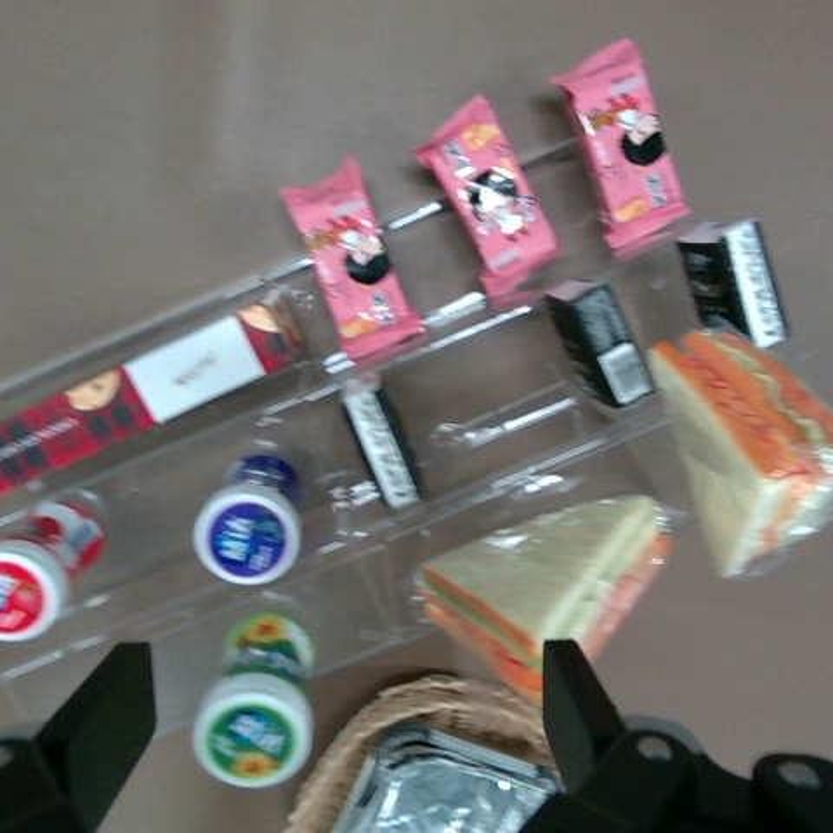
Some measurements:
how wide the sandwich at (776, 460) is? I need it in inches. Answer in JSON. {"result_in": 3.3}
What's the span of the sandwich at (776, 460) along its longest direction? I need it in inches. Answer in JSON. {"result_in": 4.6}
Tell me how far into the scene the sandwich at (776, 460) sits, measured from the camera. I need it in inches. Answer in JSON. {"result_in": 11.7}
